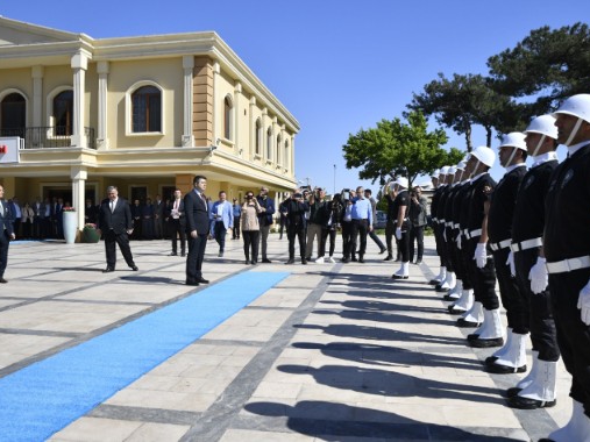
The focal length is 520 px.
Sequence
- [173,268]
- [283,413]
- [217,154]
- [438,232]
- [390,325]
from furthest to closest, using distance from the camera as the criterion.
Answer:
[217,154]
[173,268]
[438,232]
[390,325]
[283,413]

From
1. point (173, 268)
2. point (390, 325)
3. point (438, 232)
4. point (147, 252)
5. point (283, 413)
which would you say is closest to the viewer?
point (283, 413)

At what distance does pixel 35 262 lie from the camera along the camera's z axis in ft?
46.8

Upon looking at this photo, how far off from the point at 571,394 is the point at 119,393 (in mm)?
3330

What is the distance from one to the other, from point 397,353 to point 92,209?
2131cm

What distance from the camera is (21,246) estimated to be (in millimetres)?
20811

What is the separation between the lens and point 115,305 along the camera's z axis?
7919 millimetres

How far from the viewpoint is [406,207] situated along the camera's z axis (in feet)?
36.1

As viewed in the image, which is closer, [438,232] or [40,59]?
[438,232]

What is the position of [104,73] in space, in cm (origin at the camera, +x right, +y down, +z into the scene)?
(-826, -638, 2254)

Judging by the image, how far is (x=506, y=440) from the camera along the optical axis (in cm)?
330

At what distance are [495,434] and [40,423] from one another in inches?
122

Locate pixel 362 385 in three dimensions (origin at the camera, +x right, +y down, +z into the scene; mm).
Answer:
(575, 1401, 4370)

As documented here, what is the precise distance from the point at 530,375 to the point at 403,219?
21.8 feet

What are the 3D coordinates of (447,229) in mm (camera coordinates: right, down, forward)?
(2310, 133, 7749)

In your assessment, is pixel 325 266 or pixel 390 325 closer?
pixel 390 325

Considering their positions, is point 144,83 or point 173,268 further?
point 144,83

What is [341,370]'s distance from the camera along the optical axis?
4768mm

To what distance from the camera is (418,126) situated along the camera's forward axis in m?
44.4

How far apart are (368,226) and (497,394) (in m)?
10.3

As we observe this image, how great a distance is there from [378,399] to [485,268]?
2.21 m

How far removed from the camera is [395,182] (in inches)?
455

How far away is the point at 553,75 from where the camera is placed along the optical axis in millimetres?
30264
